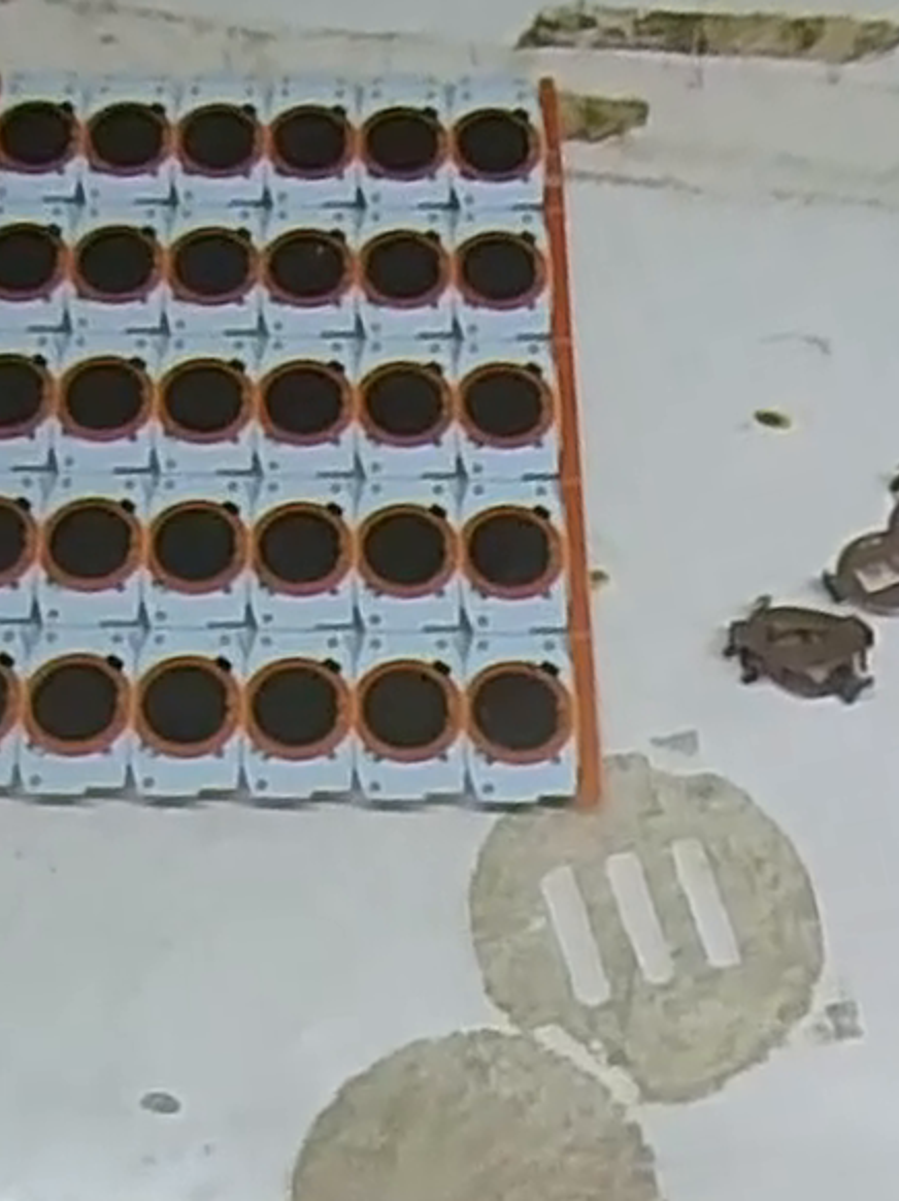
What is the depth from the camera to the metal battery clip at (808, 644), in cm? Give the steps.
Opposite edges: (723, 647), (872, 678)
Real span across the line of sight ~ 2.6 cm
Apparent span = sqrt((872 - 723)**2 + (678 - 647)**2) = 152 px
Focal length ~ 1590 px
Distance from the camera = focal length * real span / apparent span = 1590 * 2.6 / 152 = 27.2 cm
